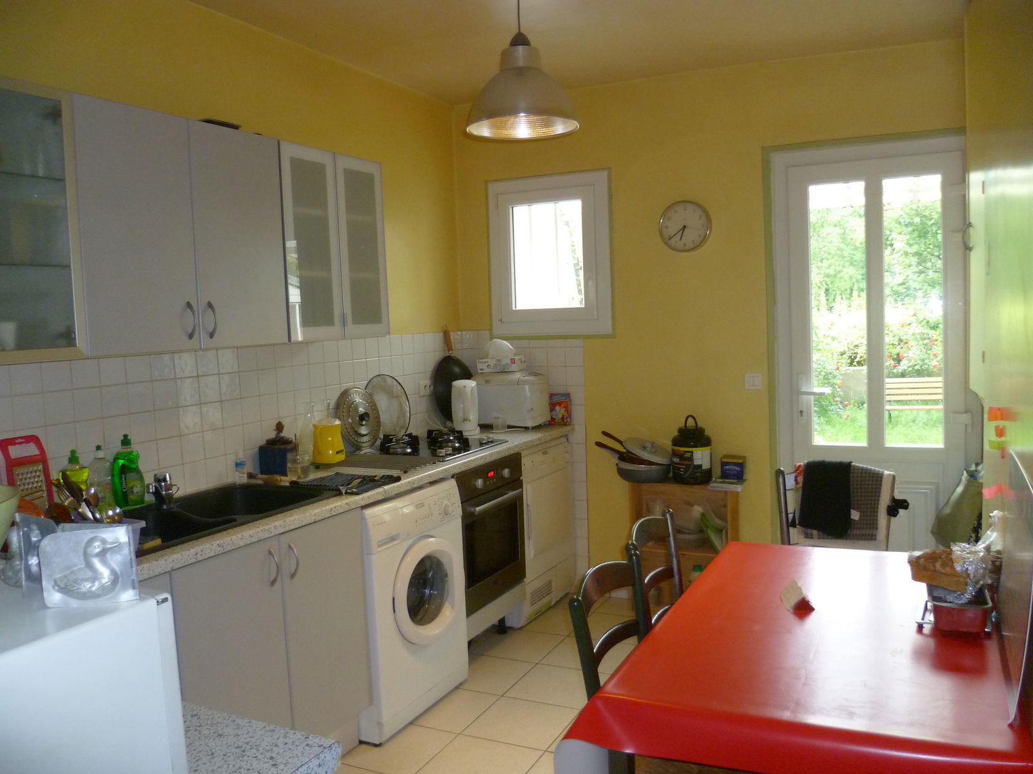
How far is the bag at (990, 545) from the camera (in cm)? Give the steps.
Edges: (993, 511), (990, 589)
True span ~ 19.1 cm
Span in the image = sqrt((993 - 990)**2 + (589 - 511)**2) = 78 px
Focal length ~ 830 px
Depth = focal length * true span / span in the image = 830 * 19.1 / 78 = 203.2 cm
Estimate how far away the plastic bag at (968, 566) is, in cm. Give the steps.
Edges: (966, 543), (966, 603)
True span ~ 13.5 cm
Span in the image = 603 - 543 = 60 px
Depth = focal length * true span / span in the image = 830 * 13.5 / 60 = 186.8 cm
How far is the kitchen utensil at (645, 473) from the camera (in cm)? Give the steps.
Edges: (616, 470), (669, 474)
True span ~ 25.9 cm
Span in the image = sqrt((669 - 616)**2 + (474 - 470)**2) = 53 px
Depth = focal length * true span / span in the image = 830 * 25.9 / 53 = 405.6 cm
